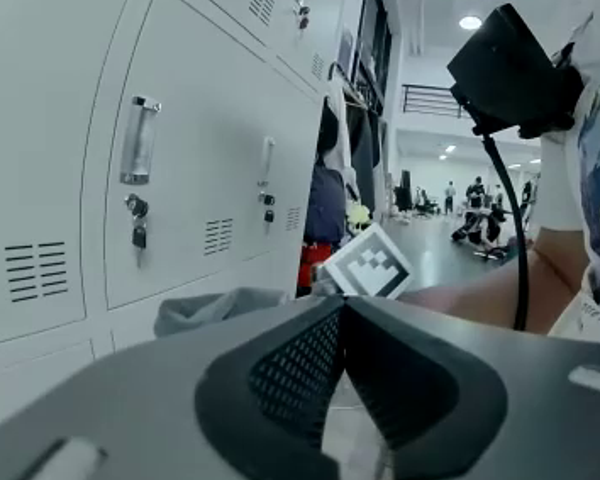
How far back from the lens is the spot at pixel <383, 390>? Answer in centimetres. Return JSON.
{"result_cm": 9.1}
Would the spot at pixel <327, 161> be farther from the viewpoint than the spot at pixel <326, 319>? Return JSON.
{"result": true}
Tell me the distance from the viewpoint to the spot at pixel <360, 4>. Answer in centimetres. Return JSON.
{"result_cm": 167.8}
